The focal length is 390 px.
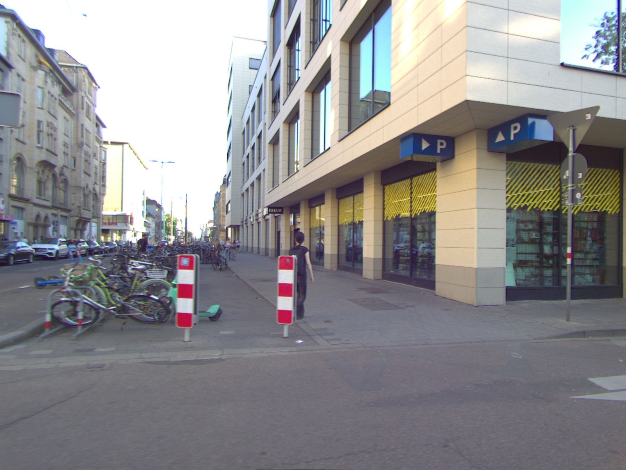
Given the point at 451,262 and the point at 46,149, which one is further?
the point at 46,149

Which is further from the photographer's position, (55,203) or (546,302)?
(55,203)

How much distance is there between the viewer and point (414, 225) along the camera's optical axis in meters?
49.0

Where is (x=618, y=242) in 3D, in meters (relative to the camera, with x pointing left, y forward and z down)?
(-8.05, 10.32, 0.18)

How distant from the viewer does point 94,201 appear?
65498 millimetres

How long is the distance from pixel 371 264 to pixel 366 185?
2.81 m

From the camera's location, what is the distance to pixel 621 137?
964 centimetres

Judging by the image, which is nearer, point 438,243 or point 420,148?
point 420,148

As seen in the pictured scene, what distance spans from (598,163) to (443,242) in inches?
185

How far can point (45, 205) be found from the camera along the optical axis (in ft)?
139

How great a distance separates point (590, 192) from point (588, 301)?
114 inches

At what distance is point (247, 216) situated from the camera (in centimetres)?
4706

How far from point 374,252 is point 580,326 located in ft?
24.6

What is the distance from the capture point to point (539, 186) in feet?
31.6

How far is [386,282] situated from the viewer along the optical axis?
480 inches

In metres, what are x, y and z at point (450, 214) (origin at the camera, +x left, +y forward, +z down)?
(-3.34, 9.42, -0.47)

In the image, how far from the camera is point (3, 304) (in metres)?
7.08

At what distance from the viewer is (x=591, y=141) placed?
9.97m

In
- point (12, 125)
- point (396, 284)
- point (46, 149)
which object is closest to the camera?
point (12, 125)

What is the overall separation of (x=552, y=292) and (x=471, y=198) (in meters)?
3.41

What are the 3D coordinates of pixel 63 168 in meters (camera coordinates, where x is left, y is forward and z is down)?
(32.29, 49.33, -8.32)

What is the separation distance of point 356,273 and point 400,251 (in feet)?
49.7

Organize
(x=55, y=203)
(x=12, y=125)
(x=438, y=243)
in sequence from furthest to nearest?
(x=55, y=203) → (x=438, y=243) → (x=12, y=125)
